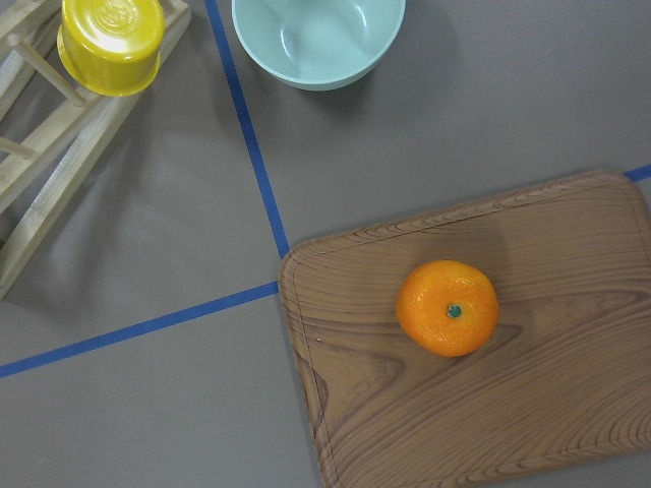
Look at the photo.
Pulling a string tight with the yellow cup as the anchor and the orange @ (446, 304) as the far end, which way does it stretch in the image, left or right? Answer: right
Approaching the yellow cup to sweep it over to the orange @ (446, 304): come at it from the left or right, in camera terms? Answer: left
